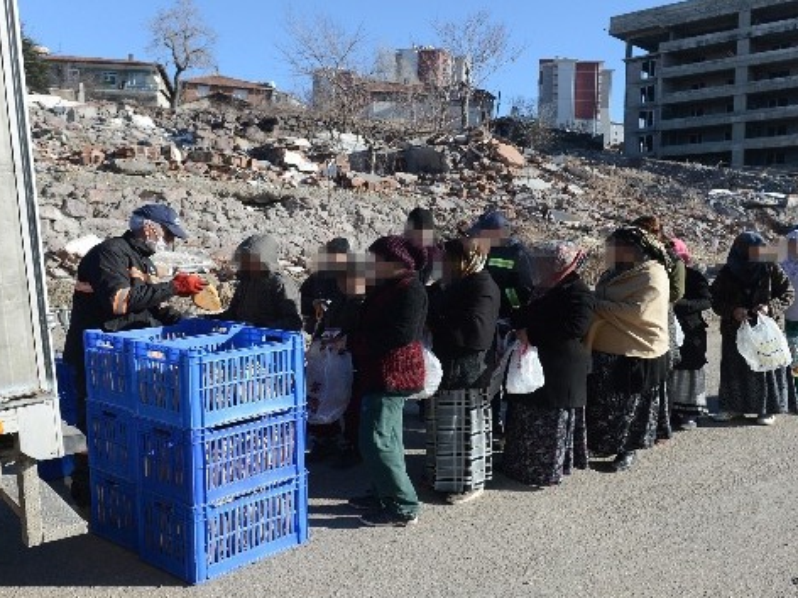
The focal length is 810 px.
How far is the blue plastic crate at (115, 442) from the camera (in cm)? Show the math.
Edge pixels: (114, 406), (114, 476)
Real size ≈ 35.6 cm
Size in pixels = 476 − 406 = 70 px
Depth = focal length × real size ÷ size in pixels = 810 × 35.6 ÷ 70 = 411.9 cm
